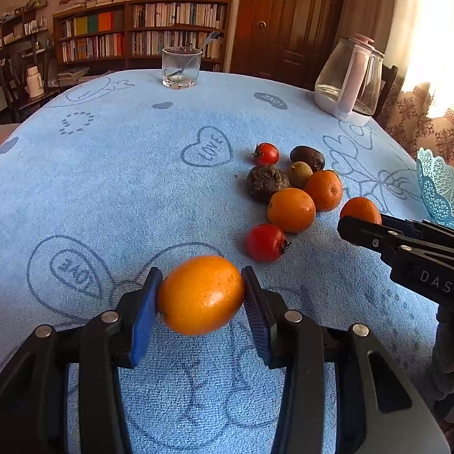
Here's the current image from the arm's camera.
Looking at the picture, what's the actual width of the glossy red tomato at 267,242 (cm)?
2.9
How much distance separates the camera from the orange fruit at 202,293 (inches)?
3.7
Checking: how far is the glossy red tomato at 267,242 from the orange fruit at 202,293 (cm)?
7.5
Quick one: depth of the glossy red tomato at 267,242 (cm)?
15.4
